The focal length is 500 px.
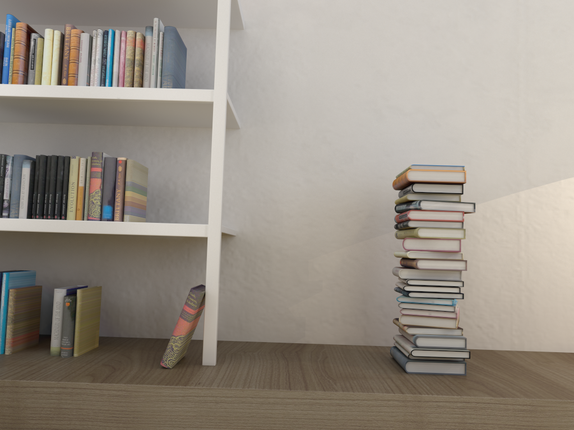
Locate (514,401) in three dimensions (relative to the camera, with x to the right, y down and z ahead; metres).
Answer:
(0.63, 0.51, 1.37)

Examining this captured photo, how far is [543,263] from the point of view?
210cm

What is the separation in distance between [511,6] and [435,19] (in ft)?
1.10

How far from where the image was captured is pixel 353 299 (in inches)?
82.6

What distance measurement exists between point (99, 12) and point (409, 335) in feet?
5.83

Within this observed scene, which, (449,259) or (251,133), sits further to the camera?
(251,133)

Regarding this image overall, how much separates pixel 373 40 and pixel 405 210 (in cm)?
85

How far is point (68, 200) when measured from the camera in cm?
175

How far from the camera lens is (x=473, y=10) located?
2.18 m

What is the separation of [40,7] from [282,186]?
124 centimetres

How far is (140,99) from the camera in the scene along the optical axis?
171cm

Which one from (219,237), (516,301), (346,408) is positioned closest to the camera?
(346,408)

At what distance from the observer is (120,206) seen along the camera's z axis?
1.74m

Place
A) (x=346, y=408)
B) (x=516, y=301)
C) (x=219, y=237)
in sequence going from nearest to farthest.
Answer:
(x=346, y=408), (x=219, y=237), (x=516, y=301)

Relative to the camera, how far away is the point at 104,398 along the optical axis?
4.55 feet

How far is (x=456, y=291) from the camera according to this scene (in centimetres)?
166

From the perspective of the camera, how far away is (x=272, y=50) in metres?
2.18

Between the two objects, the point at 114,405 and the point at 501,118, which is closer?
the point at 114,405

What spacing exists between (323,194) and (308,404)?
3.21ft

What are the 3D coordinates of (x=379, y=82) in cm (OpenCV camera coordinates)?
(40, -58, 217)

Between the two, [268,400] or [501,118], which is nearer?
[268,400]

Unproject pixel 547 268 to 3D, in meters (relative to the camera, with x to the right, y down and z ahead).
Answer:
(1.10, 0.23, 2.10)

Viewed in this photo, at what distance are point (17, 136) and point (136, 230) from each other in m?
0.92
